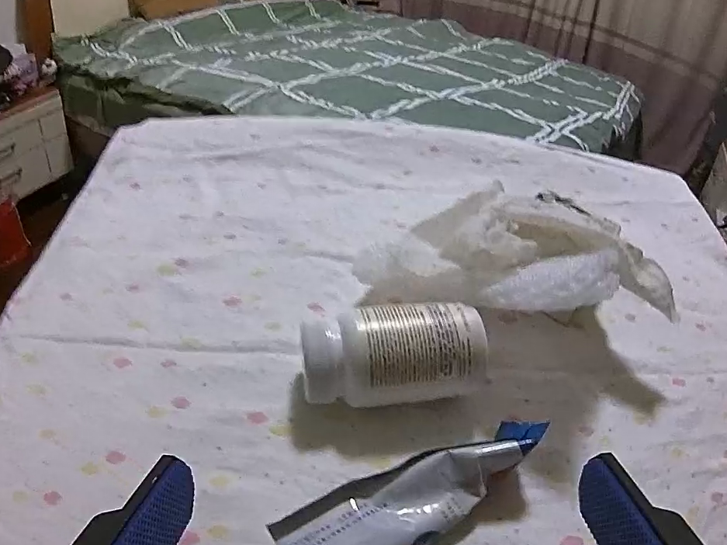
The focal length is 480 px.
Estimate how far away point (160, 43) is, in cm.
146.0
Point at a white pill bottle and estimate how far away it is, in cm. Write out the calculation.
Pixel: (397, 352)
Edge pixels: (302, 362), (487, 345)
Apparent size = √((487 − 302)² + (362 − 345)²) = 186 px
Physical size ≈ 8.3 cm
Distance = focal length × physical size / apparent size = 480 × 8.3 / 186 = 21.4 cm
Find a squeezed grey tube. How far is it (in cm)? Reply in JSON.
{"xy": [393, 531], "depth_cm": 17.1}
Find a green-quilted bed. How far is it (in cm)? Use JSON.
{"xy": [347, 61], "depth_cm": 138.5}
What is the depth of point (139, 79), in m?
1.192
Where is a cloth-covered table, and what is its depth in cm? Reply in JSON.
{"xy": [153, 286], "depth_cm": 27.9}
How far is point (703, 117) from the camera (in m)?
2.166
